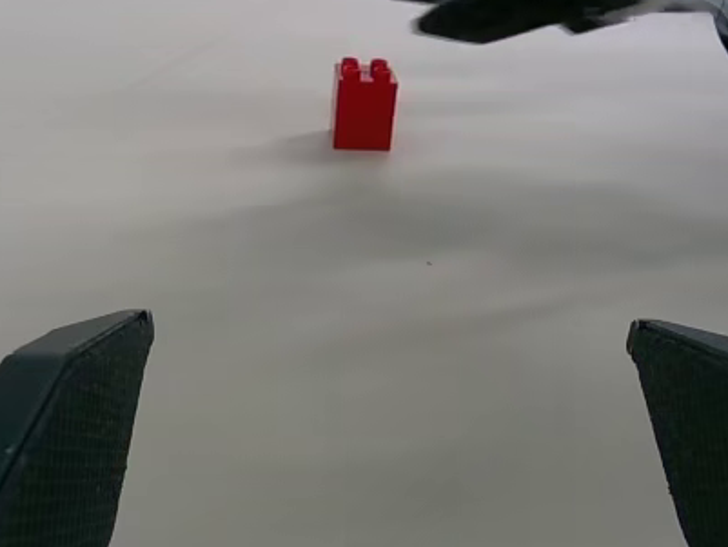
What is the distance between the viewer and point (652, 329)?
100mm

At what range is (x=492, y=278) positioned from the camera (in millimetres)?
302

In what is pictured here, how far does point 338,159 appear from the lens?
1.312 ft

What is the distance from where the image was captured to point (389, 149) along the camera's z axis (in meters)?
0.416

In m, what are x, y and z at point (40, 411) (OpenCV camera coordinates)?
(-0.030, 0.013, 0.066)

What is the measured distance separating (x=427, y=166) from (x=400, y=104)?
0.309ft

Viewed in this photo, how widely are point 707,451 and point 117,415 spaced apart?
0.070 m

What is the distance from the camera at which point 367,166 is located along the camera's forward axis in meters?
0.395

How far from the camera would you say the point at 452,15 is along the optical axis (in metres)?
0.322

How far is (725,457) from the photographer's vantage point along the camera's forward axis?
0.079m

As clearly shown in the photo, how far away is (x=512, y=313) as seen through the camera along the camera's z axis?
0.282m

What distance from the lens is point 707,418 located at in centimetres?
8.3

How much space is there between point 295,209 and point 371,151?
0.286ft

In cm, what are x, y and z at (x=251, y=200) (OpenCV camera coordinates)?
(-5.5, -3.5, 34.9)

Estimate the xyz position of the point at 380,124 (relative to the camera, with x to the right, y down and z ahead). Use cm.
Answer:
(0.9, -8.4, 40.6)
